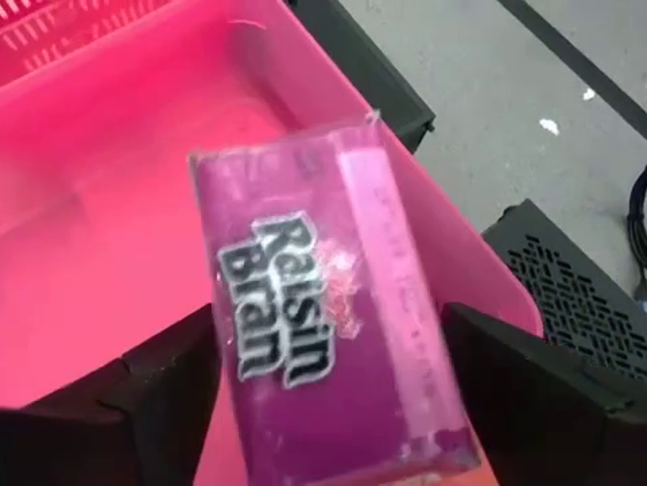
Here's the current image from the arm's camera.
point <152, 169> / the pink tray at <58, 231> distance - 55 mm
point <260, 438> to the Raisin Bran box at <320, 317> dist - 23 mm
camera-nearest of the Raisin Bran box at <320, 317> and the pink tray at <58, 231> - the Raisin Bran box
